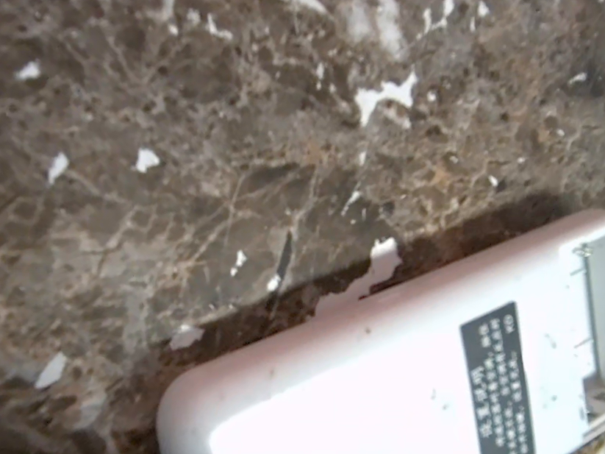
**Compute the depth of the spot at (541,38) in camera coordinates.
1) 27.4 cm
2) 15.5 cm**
2

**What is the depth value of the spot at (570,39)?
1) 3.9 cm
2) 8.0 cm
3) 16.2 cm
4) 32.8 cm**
3

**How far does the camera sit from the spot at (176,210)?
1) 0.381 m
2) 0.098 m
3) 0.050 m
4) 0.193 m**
2

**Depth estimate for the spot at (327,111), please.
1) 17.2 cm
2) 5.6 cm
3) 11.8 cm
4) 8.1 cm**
3

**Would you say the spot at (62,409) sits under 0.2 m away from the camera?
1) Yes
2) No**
1

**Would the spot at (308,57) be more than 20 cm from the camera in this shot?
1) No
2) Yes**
1

